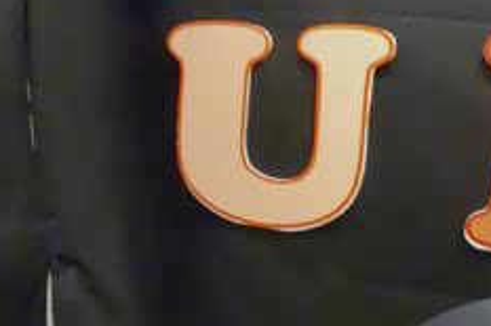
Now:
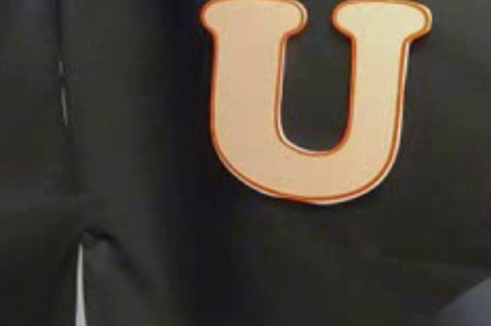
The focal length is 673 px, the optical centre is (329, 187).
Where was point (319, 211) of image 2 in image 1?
[285, 238]
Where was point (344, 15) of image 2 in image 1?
[309, 42]
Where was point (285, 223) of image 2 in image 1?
[252, 251]
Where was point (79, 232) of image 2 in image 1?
[47, 258]
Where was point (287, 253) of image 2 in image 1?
[253, 280]
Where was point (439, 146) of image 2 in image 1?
[404, 173]
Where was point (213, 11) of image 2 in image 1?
[179, 38]
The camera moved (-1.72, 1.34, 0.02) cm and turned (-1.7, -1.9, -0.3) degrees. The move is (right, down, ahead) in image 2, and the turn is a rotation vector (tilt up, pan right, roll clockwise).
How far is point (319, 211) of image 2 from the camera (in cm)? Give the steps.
Same point in image 1: (285, 238)
Lens distortion: too large to triangulate
Depth by eye ~ 90.5 cm
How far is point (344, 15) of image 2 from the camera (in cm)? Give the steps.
Same point in image 1: (309, 42)
Lens distortion: too large to triangulate
Depth by eye ~ 85.0 cm
